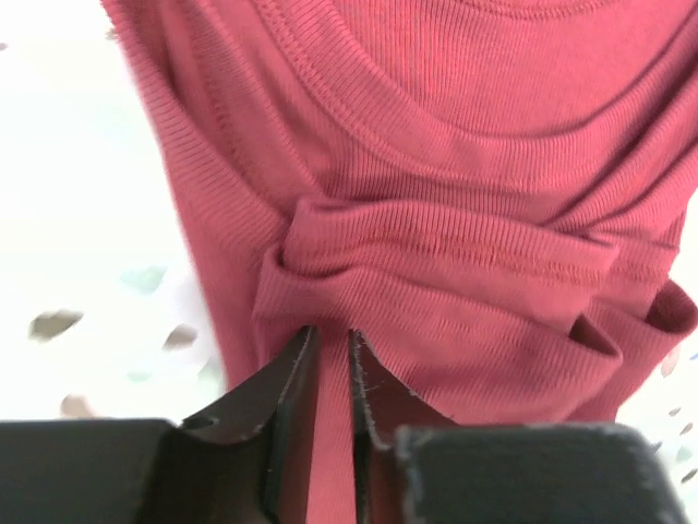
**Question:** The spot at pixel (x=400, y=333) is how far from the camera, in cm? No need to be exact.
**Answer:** 16 centimeters or so.

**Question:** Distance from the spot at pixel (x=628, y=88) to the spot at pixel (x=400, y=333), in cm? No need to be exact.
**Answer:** Around 13 centimeters, point to point.

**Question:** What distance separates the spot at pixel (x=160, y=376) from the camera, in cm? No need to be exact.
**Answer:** The camera is 15 centimeters from the spot at pixel (x=160, y=376).

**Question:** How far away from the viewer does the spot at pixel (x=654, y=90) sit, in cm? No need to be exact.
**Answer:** Approximately 16 centimeters.

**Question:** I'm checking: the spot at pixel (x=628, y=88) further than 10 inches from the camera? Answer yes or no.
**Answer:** No.

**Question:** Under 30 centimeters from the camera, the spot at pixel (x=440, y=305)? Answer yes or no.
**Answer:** Yes.

